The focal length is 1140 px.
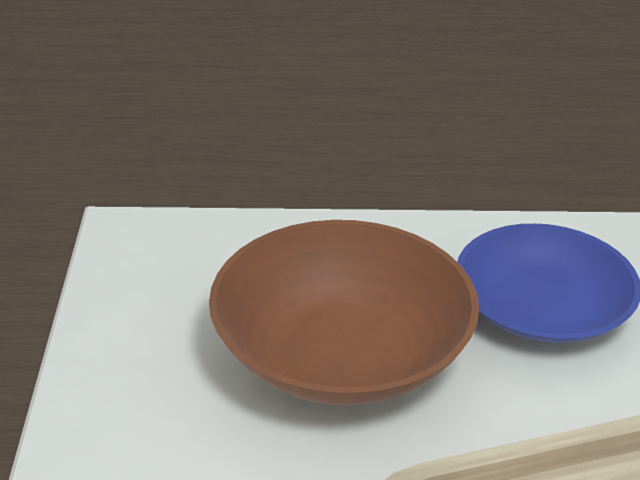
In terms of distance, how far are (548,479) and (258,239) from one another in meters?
0.165

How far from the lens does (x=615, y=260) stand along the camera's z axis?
52.8 centimetres

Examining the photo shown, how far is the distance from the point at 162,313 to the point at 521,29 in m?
1.757

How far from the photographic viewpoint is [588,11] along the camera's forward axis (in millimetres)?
2226

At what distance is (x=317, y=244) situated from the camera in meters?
0.521

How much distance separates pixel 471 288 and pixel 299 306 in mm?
80

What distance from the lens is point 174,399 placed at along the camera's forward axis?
0.473m

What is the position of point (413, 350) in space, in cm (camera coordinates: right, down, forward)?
(4.0, 4.8, 49.2)

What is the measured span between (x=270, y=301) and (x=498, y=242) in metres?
0.115

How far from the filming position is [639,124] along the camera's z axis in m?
1.882

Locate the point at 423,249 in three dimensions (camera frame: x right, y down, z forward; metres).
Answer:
(0.046, 0.004, 0.510)

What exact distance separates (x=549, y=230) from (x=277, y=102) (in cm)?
140.7

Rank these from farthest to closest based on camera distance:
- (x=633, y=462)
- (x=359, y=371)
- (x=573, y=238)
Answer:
(x=573, y=238) > (x=359, y=371) > (x=633, y=462)

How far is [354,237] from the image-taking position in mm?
522

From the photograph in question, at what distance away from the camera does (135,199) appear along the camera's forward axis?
1.685 meters

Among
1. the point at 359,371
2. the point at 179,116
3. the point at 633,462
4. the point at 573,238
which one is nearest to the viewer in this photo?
the point at 633,462

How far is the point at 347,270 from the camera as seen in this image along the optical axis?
20.57 inches

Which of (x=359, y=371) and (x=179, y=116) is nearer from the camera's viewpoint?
(x=359, y=371)

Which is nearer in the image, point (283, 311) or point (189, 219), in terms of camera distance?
point (283, 311)

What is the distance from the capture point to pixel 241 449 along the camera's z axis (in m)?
0.451

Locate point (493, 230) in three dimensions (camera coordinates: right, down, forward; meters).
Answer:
(0.083, -0.005, 0.543)

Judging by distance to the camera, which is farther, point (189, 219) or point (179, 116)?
point (179, 116)

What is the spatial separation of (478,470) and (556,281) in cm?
13.5
